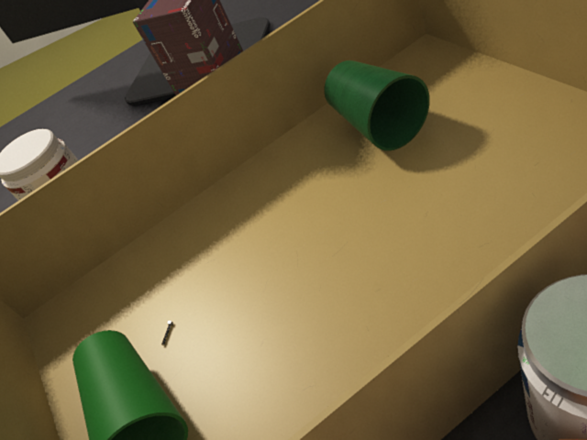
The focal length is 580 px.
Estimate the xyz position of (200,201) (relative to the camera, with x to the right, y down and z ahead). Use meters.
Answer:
(-0.108, -0.022, 0.673)

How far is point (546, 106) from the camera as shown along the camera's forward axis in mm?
582

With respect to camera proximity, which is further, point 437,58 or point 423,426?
point 437,58

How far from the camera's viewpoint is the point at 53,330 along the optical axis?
611mm

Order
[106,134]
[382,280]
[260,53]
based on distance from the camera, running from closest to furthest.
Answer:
[382,280] → [260,53] → [106,134]

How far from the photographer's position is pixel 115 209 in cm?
63.5

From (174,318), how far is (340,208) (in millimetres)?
195

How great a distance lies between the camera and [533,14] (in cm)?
57.2

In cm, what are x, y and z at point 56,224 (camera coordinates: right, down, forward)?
(-24.7, 0.4, 60.8)

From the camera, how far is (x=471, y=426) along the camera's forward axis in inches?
15.82

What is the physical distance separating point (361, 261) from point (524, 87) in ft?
0.872

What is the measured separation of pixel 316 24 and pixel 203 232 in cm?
26.6

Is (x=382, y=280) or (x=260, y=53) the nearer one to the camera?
(x=382, y=280)

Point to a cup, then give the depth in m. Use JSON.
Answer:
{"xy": [391, 108], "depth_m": 0.641}

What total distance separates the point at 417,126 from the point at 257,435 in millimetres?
351

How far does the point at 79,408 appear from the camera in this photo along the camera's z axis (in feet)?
1.734

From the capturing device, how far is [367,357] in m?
0.462

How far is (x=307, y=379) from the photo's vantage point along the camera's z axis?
46.8cm
